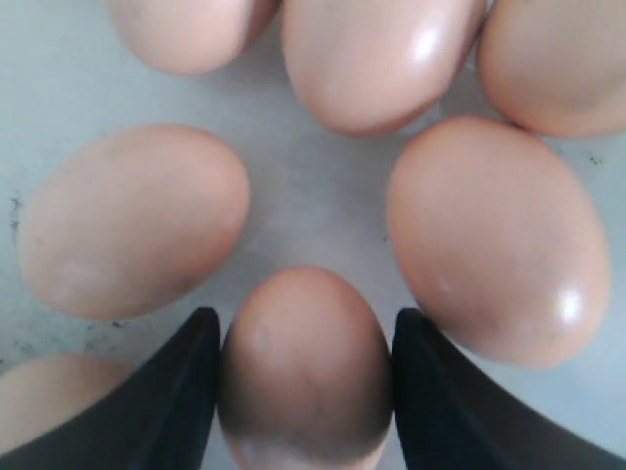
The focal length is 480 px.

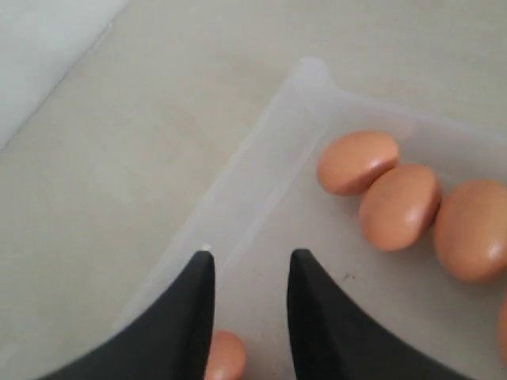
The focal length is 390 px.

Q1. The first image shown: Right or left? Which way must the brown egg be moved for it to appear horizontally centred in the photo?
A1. left

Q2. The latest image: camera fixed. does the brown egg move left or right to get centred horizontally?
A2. left

